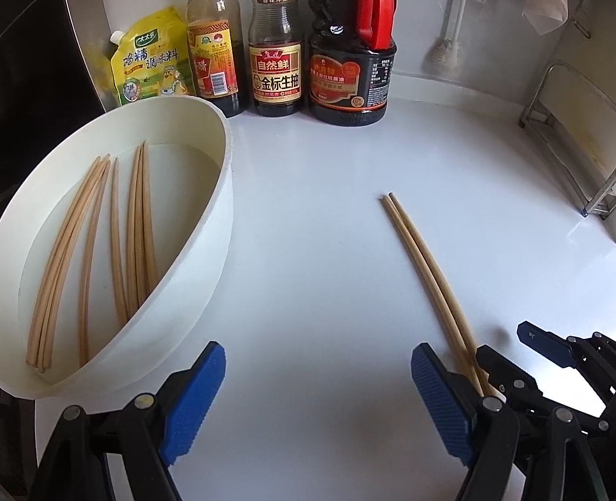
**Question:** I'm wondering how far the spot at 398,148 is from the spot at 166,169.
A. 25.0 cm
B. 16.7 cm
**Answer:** A

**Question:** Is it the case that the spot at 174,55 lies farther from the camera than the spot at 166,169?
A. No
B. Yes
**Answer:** B

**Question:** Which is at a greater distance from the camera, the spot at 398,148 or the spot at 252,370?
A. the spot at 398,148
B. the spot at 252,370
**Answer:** A

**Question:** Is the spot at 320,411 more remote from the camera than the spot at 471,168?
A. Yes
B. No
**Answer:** B

